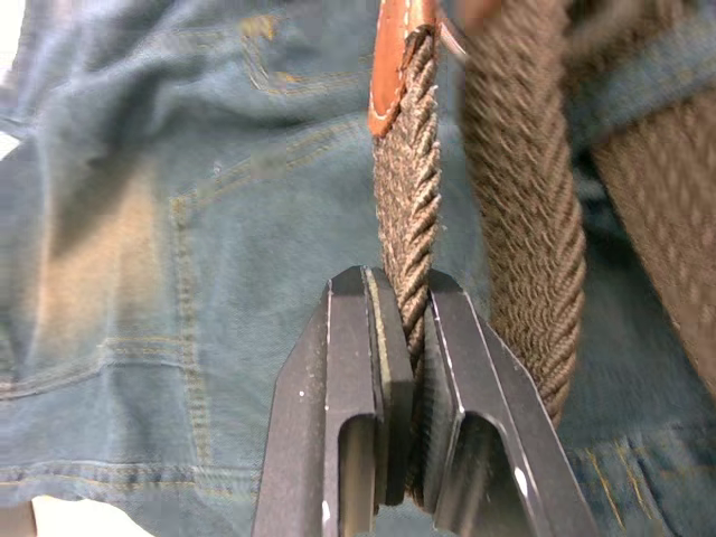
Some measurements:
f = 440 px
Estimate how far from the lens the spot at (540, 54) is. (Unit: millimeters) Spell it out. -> Ninety-six millimetres
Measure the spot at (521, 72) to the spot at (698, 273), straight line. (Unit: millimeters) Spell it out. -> Fifty-eight millimetres
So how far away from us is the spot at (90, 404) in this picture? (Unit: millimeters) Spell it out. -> Three hundred millimetres
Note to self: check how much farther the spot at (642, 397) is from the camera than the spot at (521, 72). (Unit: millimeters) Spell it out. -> Thirty millimetres
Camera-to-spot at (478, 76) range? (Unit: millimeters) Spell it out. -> One hundred three millimetres
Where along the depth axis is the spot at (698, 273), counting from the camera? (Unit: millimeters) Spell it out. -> Ninety-four millimetres
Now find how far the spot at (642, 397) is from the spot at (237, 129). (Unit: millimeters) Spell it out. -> Two hundred nine millimetres
